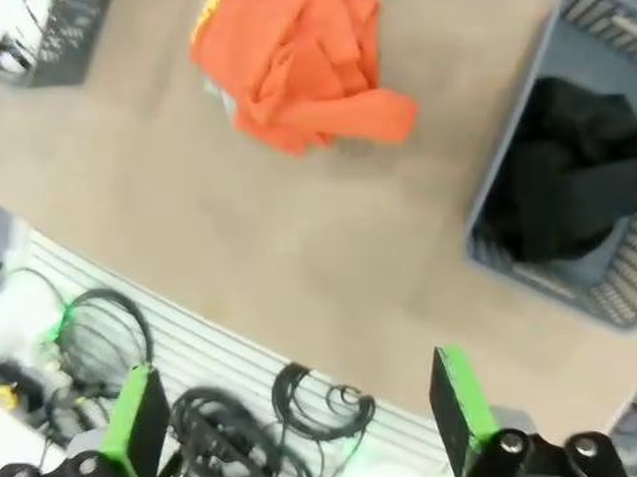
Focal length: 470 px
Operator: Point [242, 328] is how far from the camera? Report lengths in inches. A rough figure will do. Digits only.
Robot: 26
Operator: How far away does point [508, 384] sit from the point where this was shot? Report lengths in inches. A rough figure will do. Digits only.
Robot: 23
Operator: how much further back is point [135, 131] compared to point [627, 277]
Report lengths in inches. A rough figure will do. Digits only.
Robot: 6
